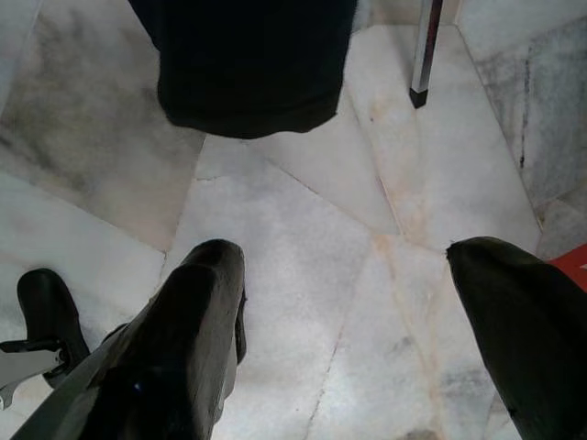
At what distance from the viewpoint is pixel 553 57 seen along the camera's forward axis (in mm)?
690

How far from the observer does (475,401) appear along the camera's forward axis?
647 millimetres

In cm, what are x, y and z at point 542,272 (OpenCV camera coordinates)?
(4.8, 1.1, 7.2)

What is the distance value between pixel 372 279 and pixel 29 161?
61.1 cm

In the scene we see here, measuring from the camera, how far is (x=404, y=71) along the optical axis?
2.085ft

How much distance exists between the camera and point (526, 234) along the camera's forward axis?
66.1cm

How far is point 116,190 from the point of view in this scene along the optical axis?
2.027 feet

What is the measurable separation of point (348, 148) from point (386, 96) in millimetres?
113

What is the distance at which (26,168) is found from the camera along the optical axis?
24.22 inches

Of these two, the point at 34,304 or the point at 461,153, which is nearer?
the point at 34,304

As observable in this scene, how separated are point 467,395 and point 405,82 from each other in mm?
554

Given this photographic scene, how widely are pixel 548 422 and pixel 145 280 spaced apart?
614 mm

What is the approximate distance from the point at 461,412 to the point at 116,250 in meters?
0.650

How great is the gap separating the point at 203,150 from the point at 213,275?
1.955 ft

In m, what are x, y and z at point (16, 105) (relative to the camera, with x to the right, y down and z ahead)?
(-0.463, -0.183, 0.620)

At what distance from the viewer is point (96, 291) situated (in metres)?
0.603

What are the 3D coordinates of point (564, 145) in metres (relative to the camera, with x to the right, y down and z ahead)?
(0.490, -0.128, 0.671)

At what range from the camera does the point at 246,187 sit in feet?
2.107

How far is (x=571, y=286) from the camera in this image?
0.225 ft
